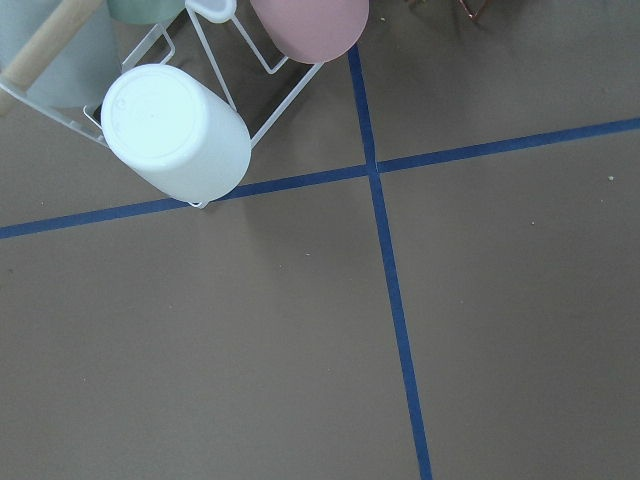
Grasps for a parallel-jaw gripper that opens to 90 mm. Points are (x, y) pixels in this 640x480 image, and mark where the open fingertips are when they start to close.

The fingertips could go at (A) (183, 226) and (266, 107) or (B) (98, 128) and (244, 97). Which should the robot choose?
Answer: B

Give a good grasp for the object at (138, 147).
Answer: [[135, 190], [221, 78]]

